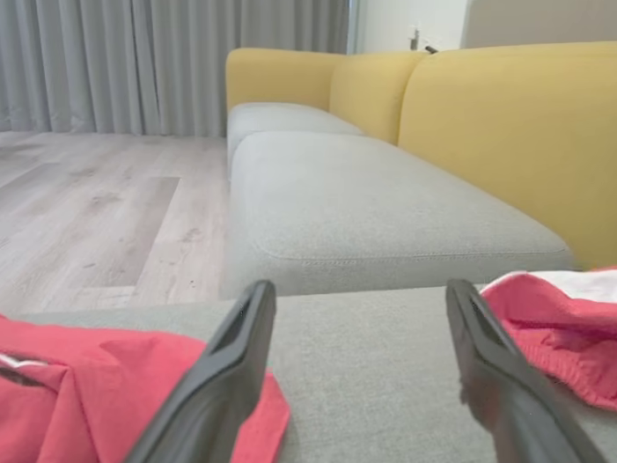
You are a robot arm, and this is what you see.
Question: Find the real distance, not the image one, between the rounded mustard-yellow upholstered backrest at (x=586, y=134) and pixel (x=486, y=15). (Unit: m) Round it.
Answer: 1.1 meters.

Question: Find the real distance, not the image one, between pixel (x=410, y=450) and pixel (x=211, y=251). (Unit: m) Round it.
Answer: 1.2 meters.

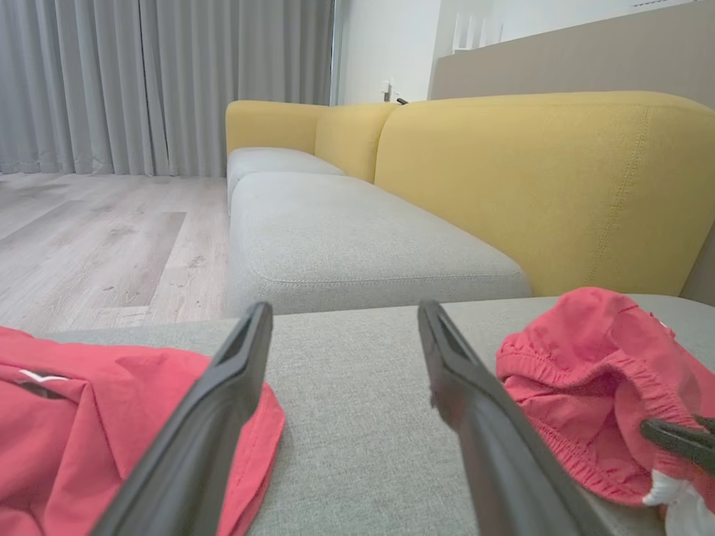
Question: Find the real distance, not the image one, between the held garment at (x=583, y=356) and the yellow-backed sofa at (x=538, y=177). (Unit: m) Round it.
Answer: 0.6 meters.

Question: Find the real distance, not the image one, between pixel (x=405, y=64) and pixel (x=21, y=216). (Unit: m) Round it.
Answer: 2.1 meters.

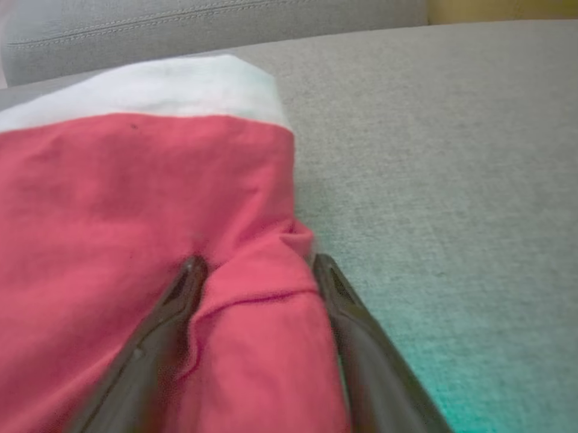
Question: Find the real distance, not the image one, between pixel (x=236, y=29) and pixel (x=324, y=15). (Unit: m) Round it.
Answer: 0.1 meters.

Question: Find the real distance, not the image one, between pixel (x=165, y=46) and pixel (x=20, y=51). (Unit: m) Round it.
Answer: 0.2 meters.

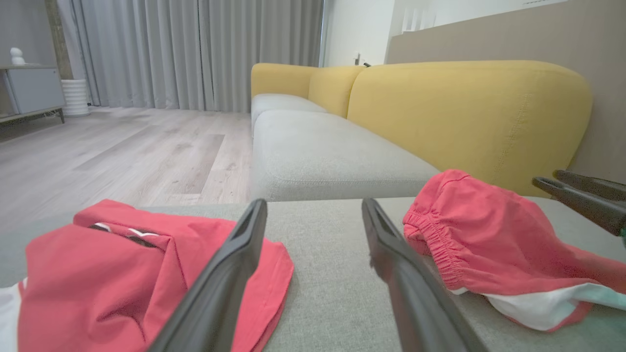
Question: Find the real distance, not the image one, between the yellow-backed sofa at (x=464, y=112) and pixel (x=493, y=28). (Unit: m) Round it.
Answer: 0.5 meters.

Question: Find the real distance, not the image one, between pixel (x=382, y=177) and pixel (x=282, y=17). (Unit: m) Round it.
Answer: 3.2 meters.

